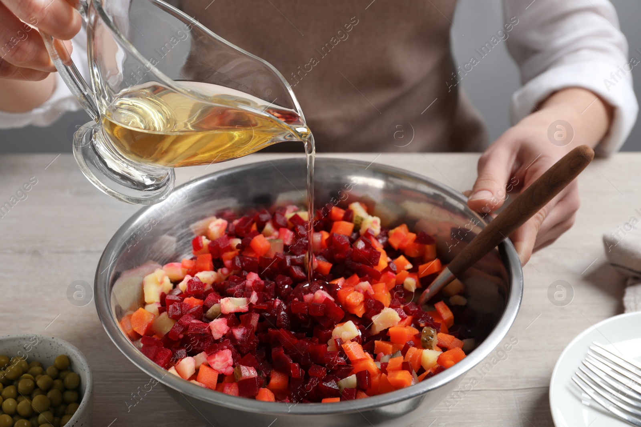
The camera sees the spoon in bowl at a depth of 0.463 m.
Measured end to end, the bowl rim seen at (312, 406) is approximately 0.246 m.
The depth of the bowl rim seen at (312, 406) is 0.379 m.
